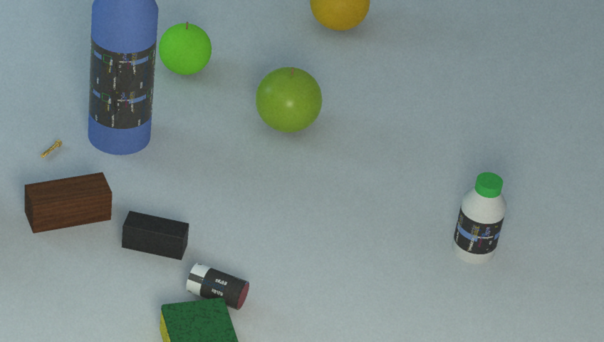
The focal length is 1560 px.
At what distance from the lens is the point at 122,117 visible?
1.84 metres

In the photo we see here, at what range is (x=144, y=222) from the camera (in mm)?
1740

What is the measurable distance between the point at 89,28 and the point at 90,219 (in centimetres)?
38.9

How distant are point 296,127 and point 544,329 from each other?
405mm

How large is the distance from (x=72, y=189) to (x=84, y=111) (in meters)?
0.20

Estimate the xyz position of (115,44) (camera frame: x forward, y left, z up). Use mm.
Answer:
(1778, 213, 144)

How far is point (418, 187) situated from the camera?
1.90 metres

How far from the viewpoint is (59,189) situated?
5.762 ft

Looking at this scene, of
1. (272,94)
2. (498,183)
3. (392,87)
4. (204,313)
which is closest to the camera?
(204,313)

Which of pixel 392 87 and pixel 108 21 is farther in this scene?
pixel 392 87

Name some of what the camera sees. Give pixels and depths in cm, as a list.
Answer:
- block (154, 235): 173.2 cm

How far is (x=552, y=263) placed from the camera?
1814 millimetres

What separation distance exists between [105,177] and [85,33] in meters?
0.35

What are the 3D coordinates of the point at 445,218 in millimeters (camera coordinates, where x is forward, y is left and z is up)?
(1856, -170, -56)

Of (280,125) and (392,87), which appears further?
(392,87)

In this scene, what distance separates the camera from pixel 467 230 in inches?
69.86

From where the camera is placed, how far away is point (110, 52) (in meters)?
1.79

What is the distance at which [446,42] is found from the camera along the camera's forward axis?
2.14 meters
